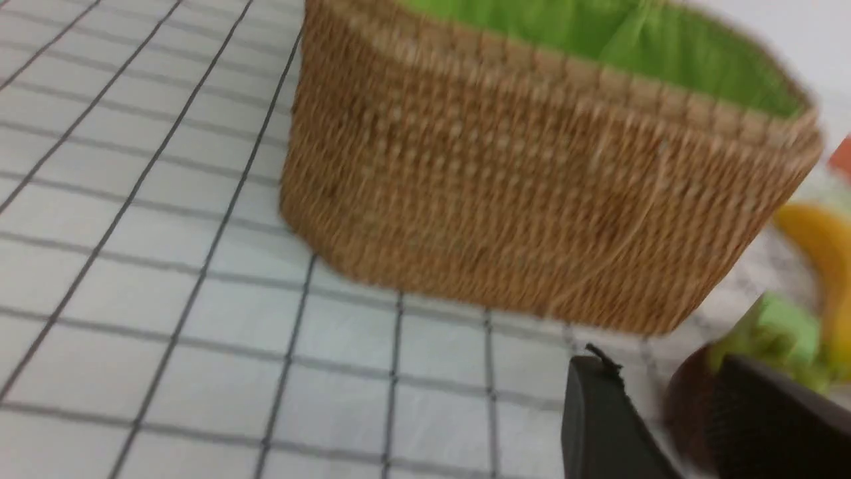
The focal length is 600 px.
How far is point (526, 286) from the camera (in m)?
0.32
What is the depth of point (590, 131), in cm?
26.0
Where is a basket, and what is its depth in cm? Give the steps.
Position in the image: (532, 186)
Endpoints: (292, 116), (797, 187)
Size in pixels = √((797 − 292)² + (187 − 116)²) = 510 px
True size ≈ 24.4 cm
Depth = focal length × true size / size in pixels = 600 × 24.4 / 510 = 28.7 cm
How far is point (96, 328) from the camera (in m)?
0.25
